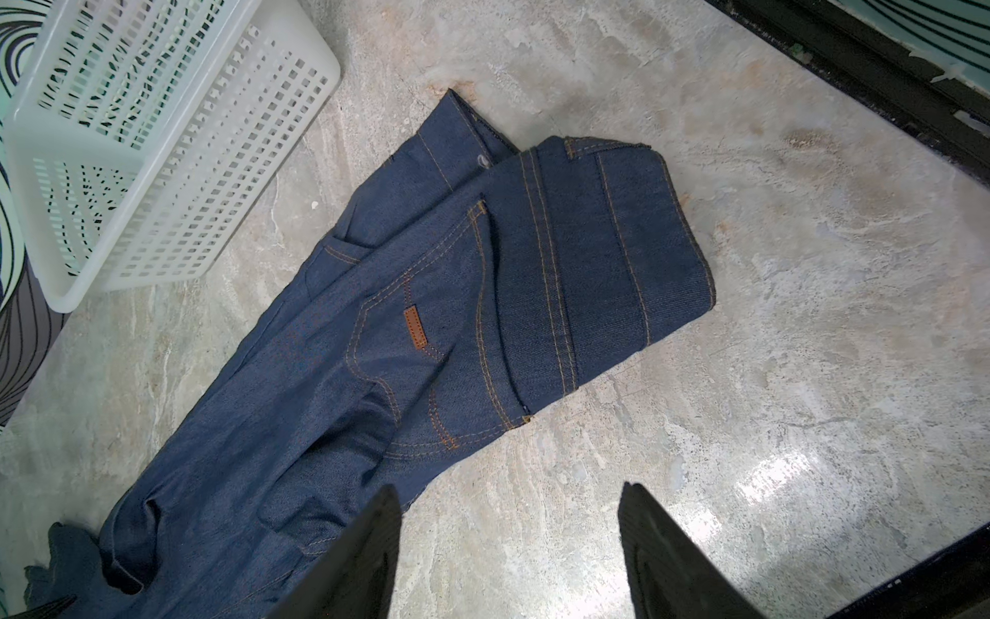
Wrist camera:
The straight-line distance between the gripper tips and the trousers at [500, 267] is 0.17 meters.
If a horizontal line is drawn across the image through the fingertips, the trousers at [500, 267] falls above it.
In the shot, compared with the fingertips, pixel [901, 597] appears lower.
